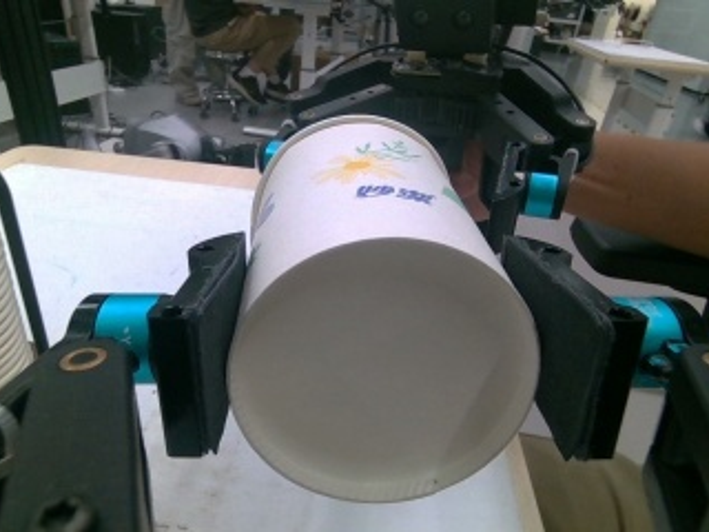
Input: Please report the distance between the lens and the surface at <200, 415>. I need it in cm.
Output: about 7.7 cm
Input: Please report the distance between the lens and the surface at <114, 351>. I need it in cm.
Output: about 6.9 cm
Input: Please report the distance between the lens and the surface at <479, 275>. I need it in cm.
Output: about 7.9 cm
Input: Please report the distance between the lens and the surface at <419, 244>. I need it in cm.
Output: about 7.6 cm
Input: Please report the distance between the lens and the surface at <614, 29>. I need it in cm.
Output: about 340.5 cm
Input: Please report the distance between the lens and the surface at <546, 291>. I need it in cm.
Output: about 8.8 cm
